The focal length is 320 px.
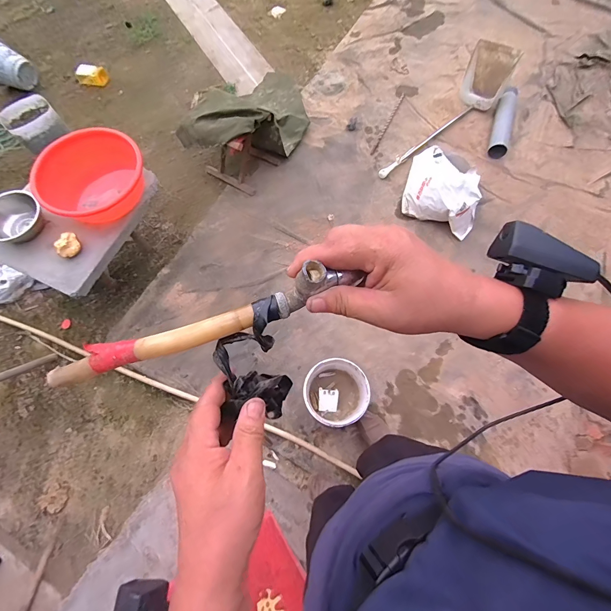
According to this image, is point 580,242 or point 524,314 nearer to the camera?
point 524,314

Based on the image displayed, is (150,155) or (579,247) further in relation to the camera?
(150,155)

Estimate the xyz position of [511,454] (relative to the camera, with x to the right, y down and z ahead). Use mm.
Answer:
(760, 550, 1189)

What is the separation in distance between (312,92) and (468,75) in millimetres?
829

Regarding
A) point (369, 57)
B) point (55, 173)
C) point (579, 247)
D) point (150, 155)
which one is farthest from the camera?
point (369, 57)

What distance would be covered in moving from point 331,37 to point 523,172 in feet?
4.479

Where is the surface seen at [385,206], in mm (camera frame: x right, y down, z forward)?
(379, -471, 1522)

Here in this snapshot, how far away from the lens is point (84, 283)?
1.106 metres

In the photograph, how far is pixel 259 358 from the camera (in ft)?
4.337

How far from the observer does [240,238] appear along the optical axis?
4.919 ft

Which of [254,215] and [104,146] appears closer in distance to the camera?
[104,146]

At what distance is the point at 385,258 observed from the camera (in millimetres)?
233

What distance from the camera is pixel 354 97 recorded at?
5.812ft

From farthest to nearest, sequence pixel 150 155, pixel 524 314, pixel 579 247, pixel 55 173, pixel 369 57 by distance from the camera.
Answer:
pixel 369 57 → pixel 150 155 → pixel 579 247 → pixel 55 173 → pixel 524 314

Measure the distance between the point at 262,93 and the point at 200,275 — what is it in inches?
44.61

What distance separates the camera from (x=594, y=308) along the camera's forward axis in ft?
0.817

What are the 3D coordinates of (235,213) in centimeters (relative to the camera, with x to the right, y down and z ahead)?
(-33.8, -44.3, 153.8)

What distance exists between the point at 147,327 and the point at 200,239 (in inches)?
18.09

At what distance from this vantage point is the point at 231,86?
1802 mm

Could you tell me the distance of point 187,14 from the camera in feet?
6.533

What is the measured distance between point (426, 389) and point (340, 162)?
1.168m

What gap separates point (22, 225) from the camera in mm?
1138

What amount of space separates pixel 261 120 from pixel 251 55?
89.5cm
